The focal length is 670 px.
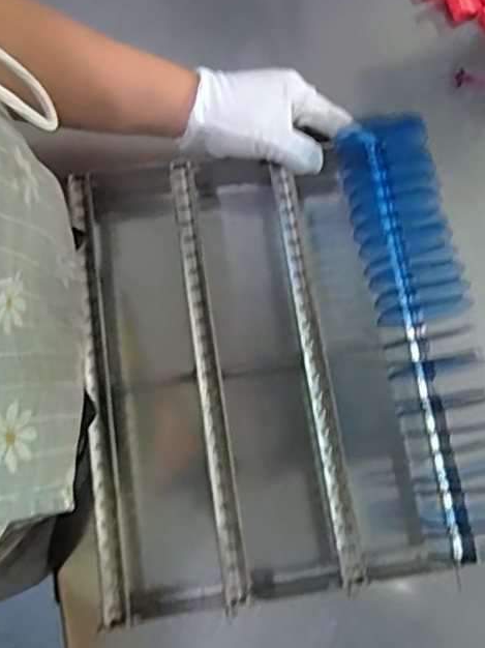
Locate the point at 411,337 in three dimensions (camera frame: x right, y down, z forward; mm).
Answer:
(115, 7, 458)

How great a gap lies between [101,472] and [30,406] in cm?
18.8

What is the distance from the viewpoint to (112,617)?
0.441 meters

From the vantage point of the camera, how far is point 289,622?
1.940ft

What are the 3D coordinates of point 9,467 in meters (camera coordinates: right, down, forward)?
(-0.089, 0.053, 0.268)

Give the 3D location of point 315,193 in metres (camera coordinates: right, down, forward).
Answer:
(0.063, -0.114, 0.564)

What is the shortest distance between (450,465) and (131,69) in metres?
0.346

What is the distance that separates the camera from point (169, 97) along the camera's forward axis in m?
0.461

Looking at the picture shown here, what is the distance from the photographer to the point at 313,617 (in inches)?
23.17

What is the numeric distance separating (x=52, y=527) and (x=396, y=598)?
27.9 centimetres

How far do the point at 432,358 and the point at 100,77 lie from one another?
0.295m

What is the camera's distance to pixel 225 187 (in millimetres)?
547

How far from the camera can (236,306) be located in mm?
619

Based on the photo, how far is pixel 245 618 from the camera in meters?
0.601

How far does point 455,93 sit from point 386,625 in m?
0.455

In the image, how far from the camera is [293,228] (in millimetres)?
490

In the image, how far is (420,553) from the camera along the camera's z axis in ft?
1.654
